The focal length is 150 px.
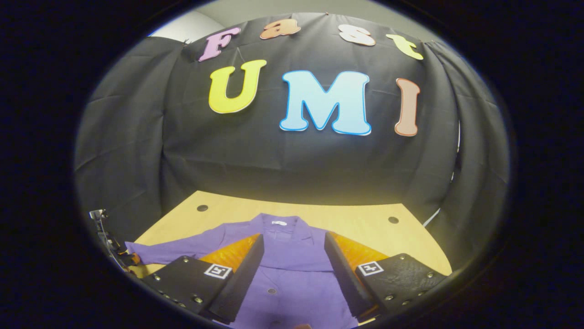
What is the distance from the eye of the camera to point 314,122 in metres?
0.513

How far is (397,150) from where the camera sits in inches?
19.71

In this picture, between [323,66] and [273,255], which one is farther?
[323,66]

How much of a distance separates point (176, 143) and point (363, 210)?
3.370ft

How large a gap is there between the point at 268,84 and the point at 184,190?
82.2 centimetres

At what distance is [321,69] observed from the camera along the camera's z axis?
0.448 metres

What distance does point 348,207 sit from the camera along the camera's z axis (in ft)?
1.884

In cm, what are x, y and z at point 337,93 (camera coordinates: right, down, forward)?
(16.9, -31.7, 46.3)

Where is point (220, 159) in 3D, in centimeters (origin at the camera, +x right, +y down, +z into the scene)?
(-33.4, -4.6, 61.2)

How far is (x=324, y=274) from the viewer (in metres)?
0.258

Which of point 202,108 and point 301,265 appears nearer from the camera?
point 301,265

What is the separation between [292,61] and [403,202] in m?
0.911

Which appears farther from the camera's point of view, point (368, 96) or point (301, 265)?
point (368, 96)

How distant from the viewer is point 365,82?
0.422 meters

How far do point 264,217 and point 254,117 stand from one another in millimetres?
437

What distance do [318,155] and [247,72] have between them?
1.658 feet

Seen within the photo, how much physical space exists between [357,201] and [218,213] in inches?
23.67

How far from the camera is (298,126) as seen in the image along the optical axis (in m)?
0.529

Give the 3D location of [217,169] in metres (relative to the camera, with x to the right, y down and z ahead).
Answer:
(-0.356, 0.006, 0.630)

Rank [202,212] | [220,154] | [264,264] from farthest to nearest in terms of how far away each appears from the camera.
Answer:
[220,154] > [202,212] > [264,264]

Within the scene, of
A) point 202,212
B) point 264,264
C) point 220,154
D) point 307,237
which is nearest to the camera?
point 264,264

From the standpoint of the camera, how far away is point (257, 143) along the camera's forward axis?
57.1cm

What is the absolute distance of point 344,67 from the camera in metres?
0.428
